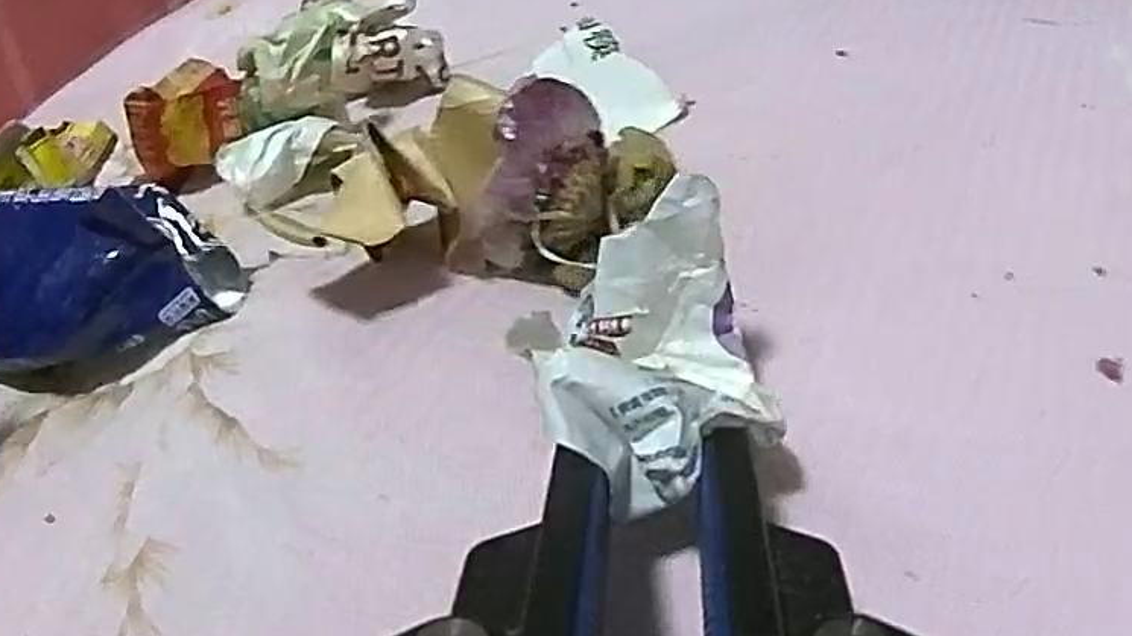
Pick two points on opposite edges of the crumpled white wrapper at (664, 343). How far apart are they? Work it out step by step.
Actual span ≈ 3.1 cm
Endpoints: (536, 380), (735, 324)
Apparent span = √((735 - 536)² + (380 - 324)²) = 207 px
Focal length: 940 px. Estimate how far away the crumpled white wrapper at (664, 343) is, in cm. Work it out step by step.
Depth = focal length × actual span / apparent span = 940 × 3.1 / 207 = 14.1 cm
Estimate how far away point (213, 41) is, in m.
0.333
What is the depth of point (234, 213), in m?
0.233
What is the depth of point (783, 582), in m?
0.086
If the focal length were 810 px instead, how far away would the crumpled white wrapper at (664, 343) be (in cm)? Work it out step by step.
Depth = focal length × actual span / apparent span = 810 × 3.1 / 207 = 12.1 cm
